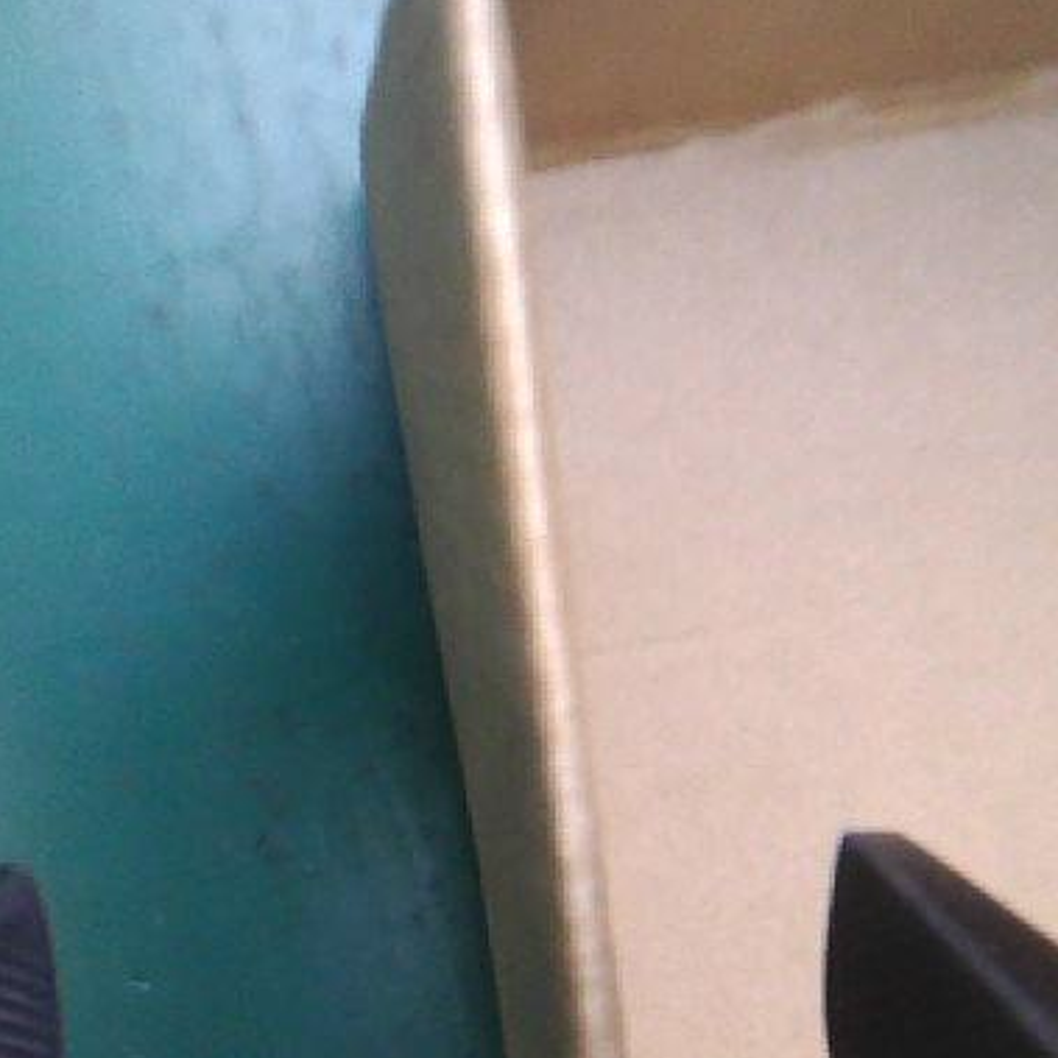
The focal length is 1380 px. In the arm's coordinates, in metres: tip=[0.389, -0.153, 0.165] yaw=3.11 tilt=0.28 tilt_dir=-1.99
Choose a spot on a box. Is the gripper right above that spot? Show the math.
Box: pixel (861, 341)
Where the gripper would land: (373, 745)
Gap right in the image ≈ 0.071 m
Gap up in the image ≈ 0.056 m
Image right, in the arm's axes = (cos(yaw), sin(yaw)) = (cos(3.11), sin(3.11)) = (-1.000, 0.032)
Image up, in the arm's axes = (-sin(yaw), cos(yaw)) = (-0.032, -1.000)
Move = gap right × image right + gap up × image up = 0.071 × (-1.000, 0.032) + 0.056 × (-0.032, -1.000) = (-0.073, -0.054) m
Goal = tip + move = (0.389, -0.153) + (-0.073, -0.054) = (0.316, -0.207) m
Length of the move = √((-0.073)² + (-0.054)²) = 0.091 m
Lined up (within 0.02 m)? 0.091 ≥ 0.02, so no
